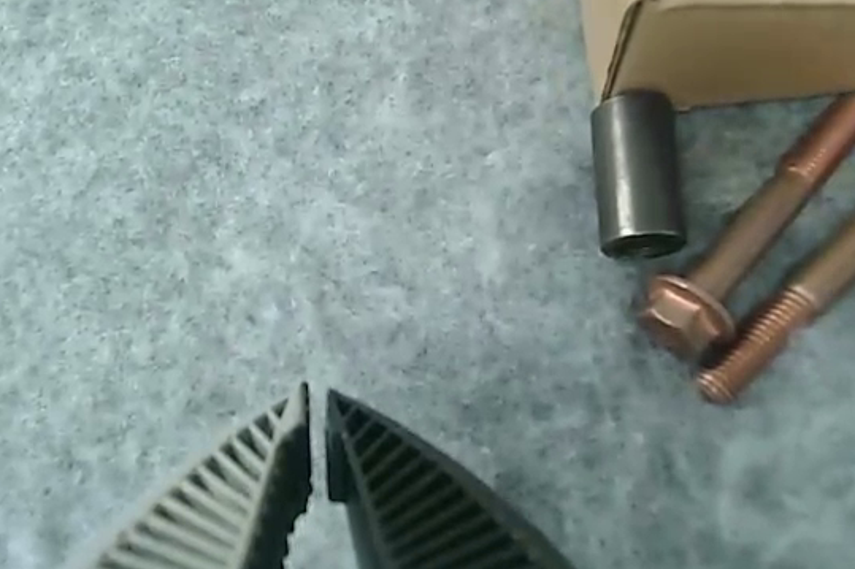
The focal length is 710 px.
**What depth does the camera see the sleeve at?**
about 15.4 cm

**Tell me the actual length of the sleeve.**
about 3.7 cm

